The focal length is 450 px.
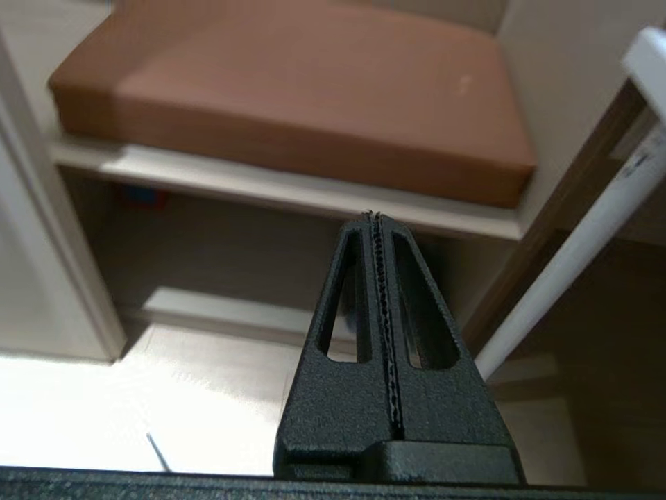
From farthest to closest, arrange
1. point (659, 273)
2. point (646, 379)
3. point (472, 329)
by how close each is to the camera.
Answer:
1. point (659, 273)
2. point (646, 379)
3. point (472, 329)

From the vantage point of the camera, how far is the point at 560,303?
1088 mm

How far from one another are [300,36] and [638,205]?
22.25 inches

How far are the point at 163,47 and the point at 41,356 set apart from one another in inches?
24.41

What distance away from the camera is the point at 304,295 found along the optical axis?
95.8cm

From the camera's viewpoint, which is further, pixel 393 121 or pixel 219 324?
pixel 219 324

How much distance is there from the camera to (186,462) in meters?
0.780

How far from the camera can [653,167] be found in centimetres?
45.7

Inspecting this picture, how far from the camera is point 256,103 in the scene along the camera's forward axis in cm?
61.5

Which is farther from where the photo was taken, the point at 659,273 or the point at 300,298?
the point at 659,273

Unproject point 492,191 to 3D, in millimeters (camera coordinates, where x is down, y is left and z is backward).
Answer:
(-86, -235, -665)

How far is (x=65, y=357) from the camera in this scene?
2.798 feet

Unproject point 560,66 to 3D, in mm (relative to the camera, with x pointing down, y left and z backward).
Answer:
(-251, -311, -615)

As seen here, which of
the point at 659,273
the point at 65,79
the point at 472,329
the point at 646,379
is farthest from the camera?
the point at 659,273

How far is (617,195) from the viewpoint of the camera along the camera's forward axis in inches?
19.48

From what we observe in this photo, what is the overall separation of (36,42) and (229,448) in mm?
805

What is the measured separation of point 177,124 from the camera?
2.037 ft

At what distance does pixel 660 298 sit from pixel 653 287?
0.101ft

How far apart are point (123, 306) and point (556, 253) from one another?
0.776 meters

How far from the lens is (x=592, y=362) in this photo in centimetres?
100.3

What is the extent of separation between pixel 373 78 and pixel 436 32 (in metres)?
0.246

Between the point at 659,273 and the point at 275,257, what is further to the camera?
the point at 659,273

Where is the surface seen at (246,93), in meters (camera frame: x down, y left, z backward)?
(-0.218, 0.121, -0.626)
